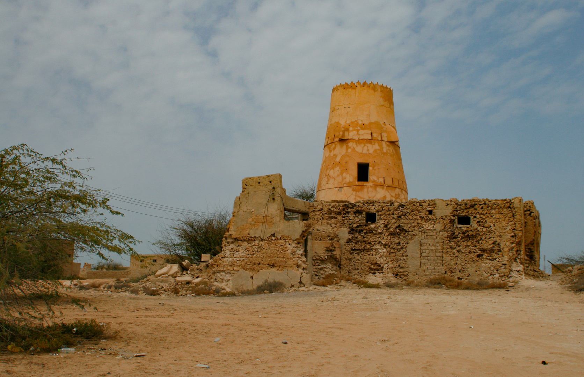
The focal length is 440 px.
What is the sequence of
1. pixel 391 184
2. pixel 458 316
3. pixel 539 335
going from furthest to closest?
pixel 391 184
pixel 458 316
pixel 539 335

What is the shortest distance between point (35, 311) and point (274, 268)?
288 inches

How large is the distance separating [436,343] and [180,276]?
8787mm

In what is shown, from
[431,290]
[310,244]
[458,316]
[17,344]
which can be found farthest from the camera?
[310,244]

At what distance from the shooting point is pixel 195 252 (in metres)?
18.5

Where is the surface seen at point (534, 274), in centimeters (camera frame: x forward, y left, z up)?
(1236, -677, -240)

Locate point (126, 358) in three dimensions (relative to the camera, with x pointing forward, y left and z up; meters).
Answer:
(5.43, 2.02, -2.08)

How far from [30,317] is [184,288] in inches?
275

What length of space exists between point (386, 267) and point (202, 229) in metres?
8.97

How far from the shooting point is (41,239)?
5629 millimetres

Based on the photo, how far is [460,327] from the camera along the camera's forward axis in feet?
23.6

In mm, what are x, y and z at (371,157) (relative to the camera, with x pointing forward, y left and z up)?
(16141, -2879, 1112)

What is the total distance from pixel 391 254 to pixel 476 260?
2284mm

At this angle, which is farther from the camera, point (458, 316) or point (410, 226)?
point (410, 226)

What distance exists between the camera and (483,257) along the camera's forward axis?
12.1m

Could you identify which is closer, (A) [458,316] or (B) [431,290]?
(A) [458,316]

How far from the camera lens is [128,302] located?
10.4 meters

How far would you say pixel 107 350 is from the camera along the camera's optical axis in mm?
5707

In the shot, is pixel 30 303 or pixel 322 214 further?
pixel 322 214

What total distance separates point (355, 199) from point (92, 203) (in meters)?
10.8

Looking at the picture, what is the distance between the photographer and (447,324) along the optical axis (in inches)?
291

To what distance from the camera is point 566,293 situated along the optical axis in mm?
9836

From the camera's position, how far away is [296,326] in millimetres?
7414
